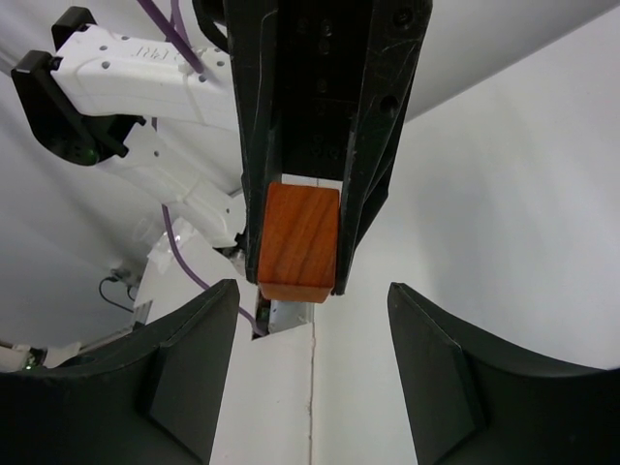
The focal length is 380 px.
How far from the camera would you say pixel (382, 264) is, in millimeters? 561 millimeters
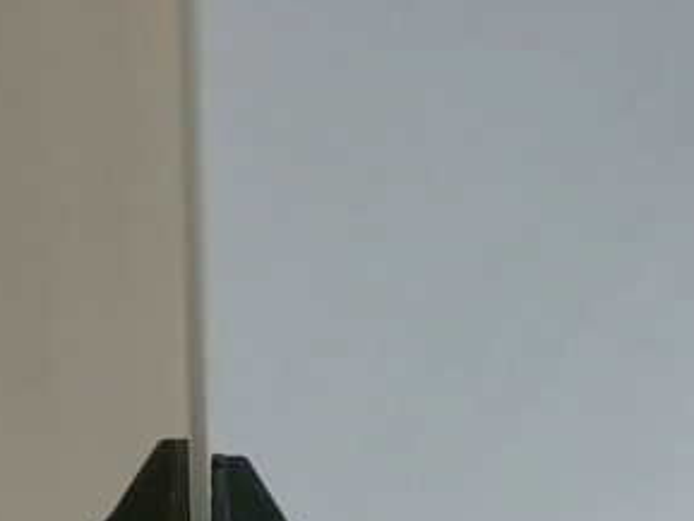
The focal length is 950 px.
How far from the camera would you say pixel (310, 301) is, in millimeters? 655 millimeters
